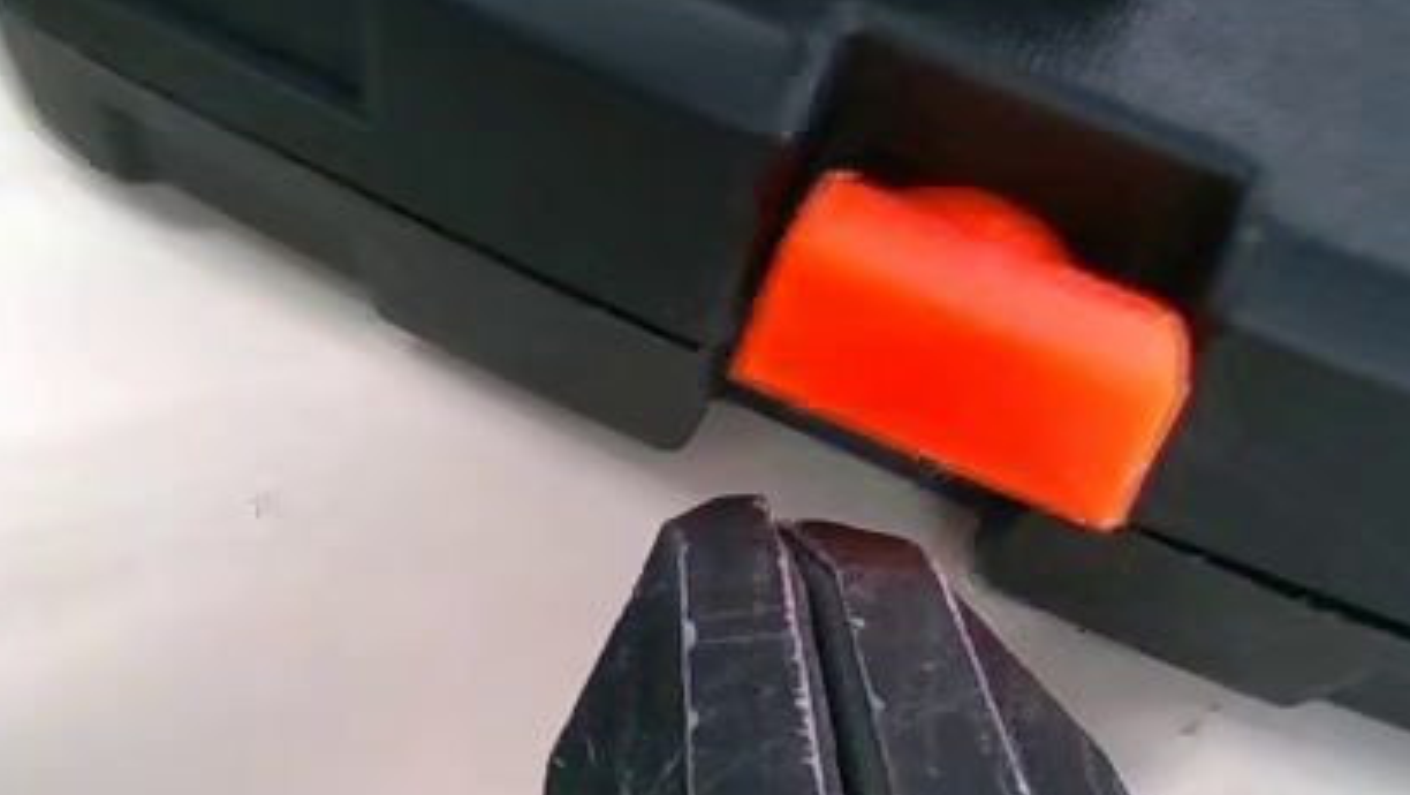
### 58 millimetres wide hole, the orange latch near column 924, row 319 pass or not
Yes

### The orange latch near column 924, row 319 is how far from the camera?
101 millimetres

